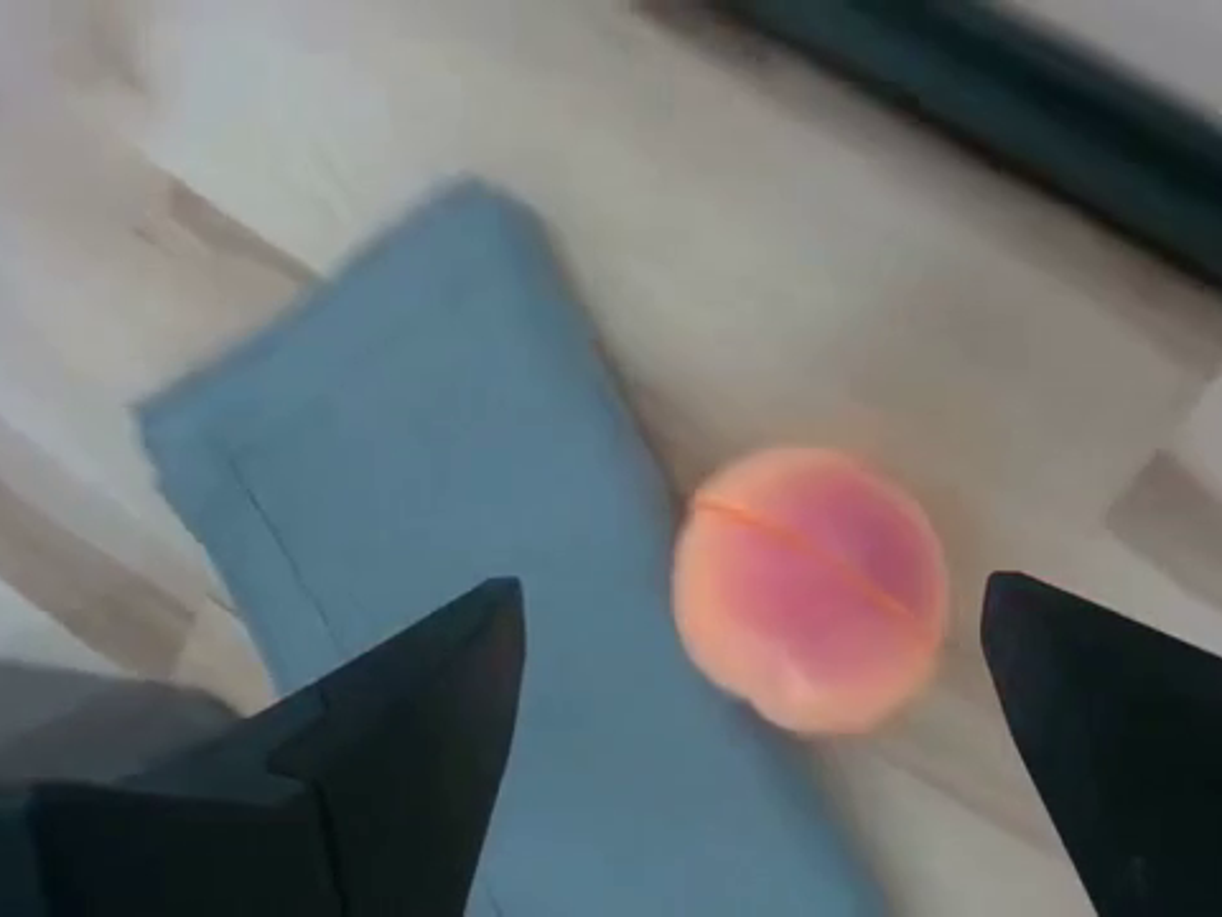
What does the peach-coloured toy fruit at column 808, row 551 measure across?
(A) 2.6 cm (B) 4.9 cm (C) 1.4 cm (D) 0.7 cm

(B)

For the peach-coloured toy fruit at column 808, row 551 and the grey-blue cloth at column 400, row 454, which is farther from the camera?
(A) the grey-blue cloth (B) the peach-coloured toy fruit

(A)

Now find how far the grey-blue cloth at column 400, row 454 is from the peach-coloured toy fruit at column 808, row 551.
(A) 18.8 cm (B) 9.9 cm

(B)

